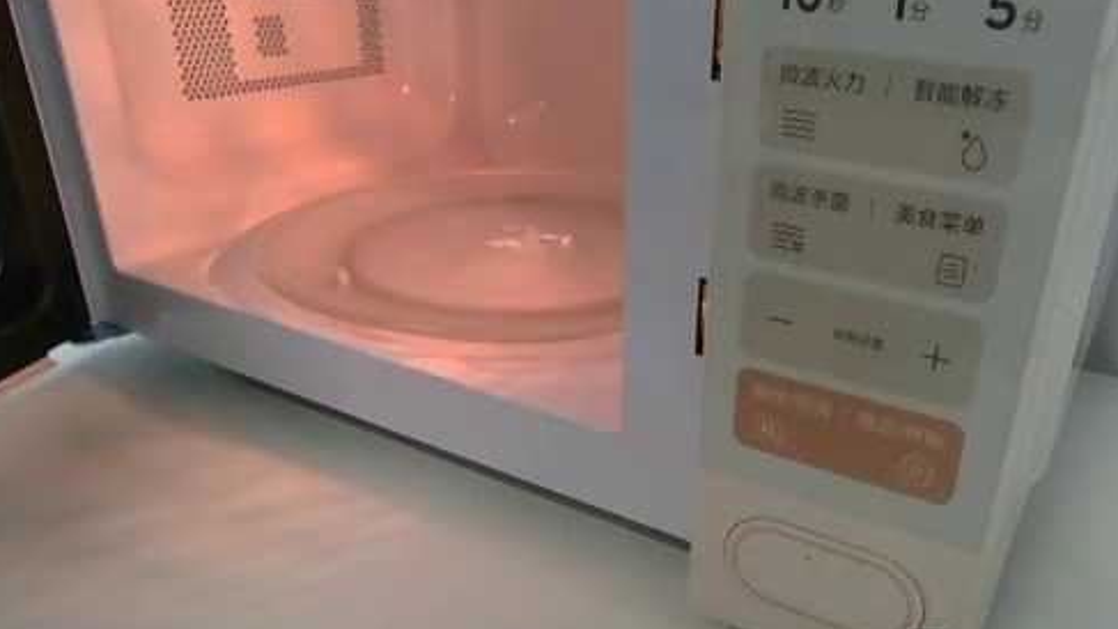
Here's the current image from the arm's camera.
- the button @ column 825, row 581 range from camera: 24.8 centimeters
